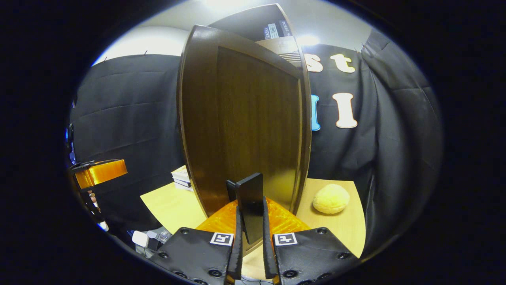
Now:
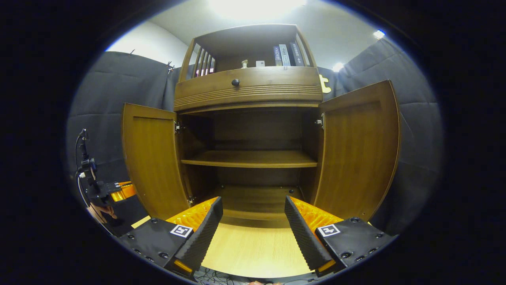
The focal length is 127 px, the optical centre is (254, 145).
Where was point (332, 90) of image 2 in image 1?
[356, 70]
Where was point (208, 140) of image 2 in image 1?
hidden
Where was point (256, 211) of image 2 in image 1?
hidden
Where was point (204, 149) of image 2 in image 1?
hidden
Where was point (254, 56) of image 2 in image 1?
[259, 39]
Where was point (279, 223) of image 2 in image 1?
hidden
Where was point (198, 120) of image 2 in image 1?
hidden
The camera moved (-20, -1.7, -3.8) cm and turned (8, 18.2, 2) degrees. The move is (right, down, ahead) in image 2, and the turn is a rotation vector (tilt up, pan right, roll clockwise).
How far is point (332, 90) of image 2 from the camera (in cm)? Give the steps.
Match in image 1: (356, 70)
Lens distortion: too large to triangulate
Depth by eye ≈ 103.1 cm
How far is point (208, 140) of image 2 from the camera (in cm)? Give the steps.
Match in image 1: hidden, so can't triangulate
Depth by eye ≈ 74.7 cm
